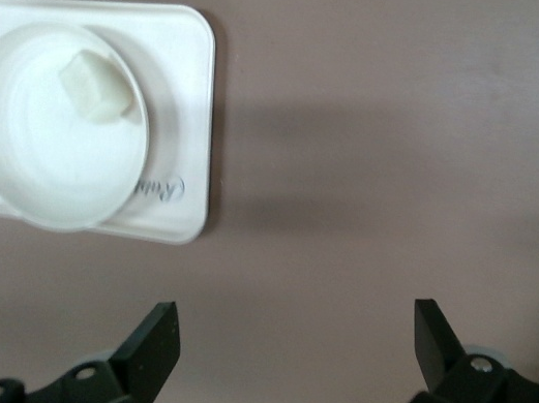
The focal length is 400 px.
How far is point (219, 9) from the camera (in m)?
0.36
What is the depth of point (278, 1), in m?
0.35
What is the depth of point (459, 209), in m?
0.34
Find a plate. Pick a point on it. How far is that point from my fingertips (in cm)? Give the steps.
Where the fingertips would meet: pixel (296, 307), depth: about 16.4 cm
Plate: pixel (66, 169), depth: about 40.8 cm
Forward = object depth - fingertip depth = 40.8 - 16.4 = 24.4 cm
Right of the fingertips: about -25.3 cm
Down from the fingertips: about -5.1 cm
Straight-line distance = sqrt(forward^2 + right^2 + down^2) = sqrt(24.4^2 + (-25.3)^2 + (-5.1)^2) = 35.5 cm
